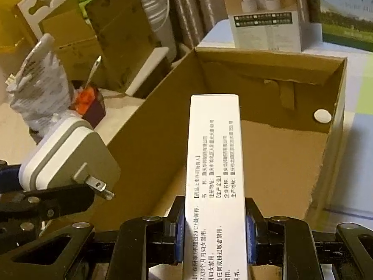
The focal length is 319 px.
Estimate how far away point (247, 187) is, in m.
0.41
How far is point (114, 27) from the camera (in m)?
1.18
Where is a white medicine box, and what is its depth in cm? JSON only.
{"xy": [214, 175], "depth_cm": 12.7}
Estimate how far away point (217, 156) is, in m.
0.13
